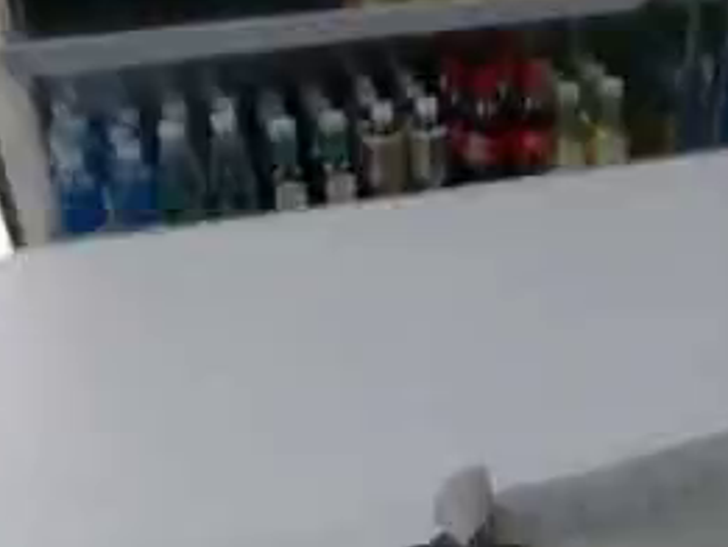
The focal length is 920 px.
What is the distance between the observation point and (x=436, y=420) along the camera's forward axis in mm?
393

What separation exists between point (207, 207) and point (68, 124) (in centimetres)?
24.2

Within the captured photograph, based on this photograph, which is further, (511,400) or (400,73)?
(400,73)

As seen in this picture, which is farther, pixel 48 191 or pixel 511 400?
pixel 48 191

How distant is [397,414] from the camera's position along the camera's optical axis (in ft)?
1.302

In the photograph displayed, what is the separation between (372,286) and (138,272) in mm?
136

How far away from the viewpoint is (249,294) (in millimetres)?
497

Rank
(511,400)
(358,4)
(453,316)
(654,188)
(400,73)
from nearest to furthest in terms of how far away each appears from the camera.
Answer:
(511,400) < (453,316) < (654,188) < (358,4) < (400,73)

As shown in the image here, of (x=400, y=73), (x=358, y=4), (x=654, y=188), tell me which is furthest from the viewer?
(x=400, y=73)

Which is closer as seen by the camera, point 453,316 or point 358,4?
point 453,316

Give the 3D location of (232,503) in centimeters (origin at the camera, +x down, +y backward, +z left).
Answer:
(9.0, -35.5, 5.1)

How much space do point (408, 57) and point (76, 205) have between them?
56.0 cm

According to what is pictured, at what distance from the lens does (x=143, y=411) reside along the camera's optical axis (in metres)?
0.412

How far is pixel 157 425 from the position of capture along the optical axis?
0.403 meters

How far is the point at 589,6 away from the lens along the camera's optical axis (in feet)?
4.346

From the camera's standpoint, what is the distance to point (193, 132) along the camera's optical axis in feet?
4.463

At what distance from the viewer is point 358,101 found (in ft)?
4.680

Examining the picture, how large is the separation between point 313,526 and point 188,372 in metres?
0.123

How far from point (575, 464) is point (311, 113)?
111.5 centimetres

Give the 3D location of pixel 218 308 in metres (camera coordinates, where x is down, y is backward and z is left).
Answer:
(0.019, -0.485, 0.075)

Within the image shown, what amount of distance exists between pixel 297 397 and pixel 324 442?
3.5 centimetres

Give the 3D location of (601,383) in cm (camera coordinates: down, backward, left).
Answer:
(5.0, -40.7, -10.7)

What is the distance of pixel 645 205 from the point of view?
0.557m
